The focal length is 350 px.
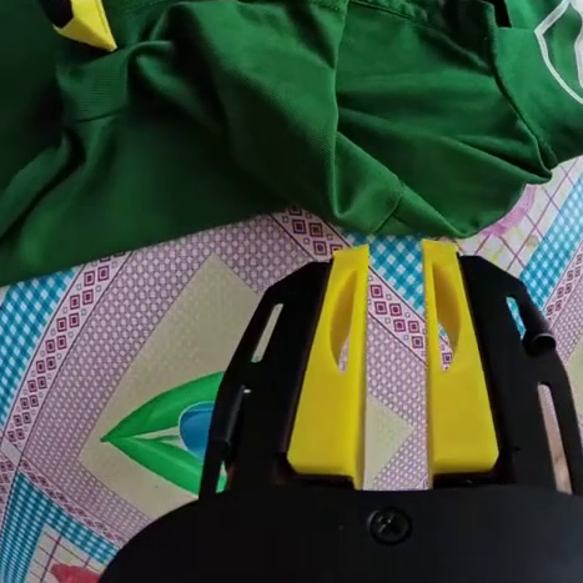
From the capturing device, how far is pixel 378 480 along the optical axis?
0.281 meters

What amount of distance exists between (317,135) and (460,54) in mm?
165

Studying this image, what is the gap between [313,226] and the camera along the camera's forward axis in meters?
0.252

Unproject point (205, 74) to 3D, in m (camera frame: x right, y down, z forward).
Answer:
(-0.065, -0.138, 0.207)

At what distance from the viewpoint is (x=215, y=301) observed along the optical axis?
257mm

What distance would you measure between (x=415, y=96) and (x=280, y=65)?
110mm

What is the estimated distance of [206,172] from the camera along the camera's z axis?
0.762 feet

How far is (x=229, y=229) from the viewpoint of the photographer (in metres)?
0.251

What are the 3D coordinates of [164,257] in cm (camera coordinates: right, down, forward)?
(-9.3, -2.3, 25.2)

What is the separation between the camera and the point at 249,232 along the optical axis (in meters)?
0.251

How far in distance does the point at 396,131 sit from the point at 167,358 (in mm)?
235

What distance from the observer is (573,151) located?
0.212m

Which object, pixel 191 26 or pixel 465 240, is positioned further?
pixel 465 240

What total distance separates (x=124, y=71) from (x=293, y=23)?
122 millimetres

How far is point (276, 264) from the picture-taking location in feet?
0.835

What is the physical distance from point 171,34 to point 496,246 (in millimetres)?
308

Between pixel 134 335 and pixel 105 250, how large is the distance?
6.3 centimetres

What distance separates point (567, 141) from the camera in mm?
213

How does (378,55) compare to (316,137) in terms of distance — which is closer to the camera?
(316,137)

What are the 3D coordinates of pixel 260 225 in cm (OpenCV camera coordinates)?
(-2.3, -4.7, 25.1)
